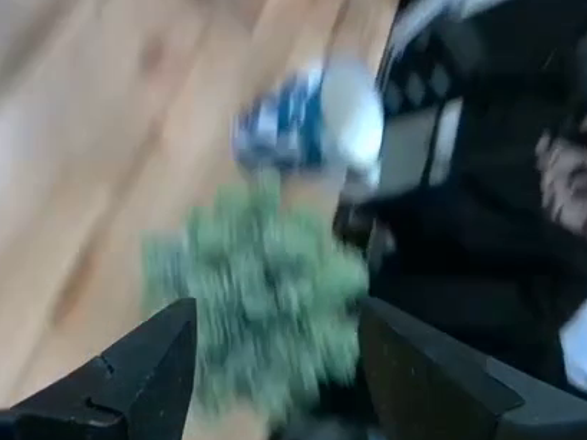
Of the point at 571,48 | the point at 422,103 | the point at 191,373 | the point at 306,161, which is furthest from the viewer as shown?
the point at 422,103

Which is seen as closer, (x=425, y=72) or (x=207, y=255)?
(x=207, y=255)

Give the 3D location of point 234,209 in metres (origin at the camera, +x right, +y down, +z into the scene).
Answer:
(-0.036, -0.006, 0.276)

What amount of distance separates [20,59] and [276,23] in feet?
0.88

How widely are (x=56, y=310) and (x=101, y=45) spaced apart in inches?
7.46

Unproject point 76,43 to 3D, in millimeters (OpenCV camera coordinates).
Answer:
(-150, -122, 310)

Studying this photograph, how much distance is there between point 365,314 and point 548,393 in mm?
41

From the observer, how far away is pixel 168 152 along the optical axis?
0.36 m

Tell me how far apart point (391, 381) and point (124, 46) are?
1.082 ft

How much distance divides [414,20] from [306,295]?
53.2 cm

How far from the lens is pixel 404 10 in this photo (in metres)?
0.68

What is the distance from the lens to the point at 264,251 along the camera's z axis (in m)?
0.25

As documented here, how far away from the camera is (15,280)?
0.858 feet

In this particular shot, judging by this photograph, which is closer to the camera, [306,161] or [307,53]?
[306,161]

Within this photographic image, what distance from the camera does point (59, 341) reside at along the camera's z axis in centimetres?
27.7

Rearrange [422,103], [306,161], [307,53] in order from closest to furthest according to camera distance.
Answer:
1. [306,161]
2. [307,53]
3. [422,103]

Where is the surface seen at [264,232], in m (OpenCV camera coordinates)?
(-0.017, 0.008, 0.266)

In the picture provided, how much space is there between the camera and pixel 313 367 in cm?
25.5

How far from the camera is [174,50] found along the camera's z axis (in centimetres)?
37.4

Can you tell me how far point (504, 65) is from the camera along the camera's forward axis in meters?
0.79

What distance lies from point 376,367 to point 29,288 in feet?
0.81

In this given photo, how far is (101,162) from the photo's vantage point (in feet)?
1.03

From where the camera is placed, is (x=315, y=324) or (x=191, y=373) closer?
(x=191, y=373)
